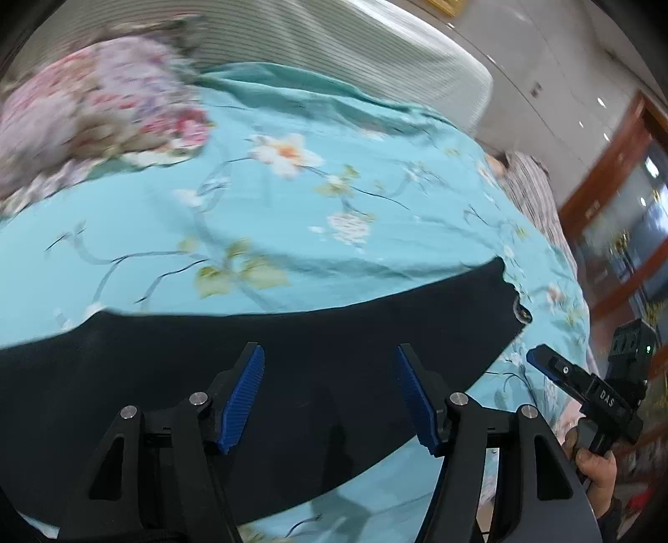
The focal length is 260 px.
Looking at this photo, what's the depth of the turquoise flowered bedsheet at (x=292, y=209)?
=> 28.9 centimetres.
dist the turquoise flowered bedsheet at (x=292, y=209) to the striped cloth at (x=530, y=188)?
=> 145.6 centimetres.
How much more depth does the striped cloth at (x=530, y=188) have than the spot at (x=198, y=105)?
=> 74.1 centimetres.
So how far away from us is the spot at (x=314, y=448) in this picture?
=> 15.4 centimetres.
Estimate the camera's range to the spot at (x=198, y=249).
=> 21.4 centimetres.
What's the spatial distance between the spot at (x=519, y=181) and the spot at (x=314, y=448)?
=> 153.3 centimetres.
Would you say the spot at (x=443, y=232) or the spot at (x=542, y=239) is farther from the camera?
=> The spot at (x=542, y=239).
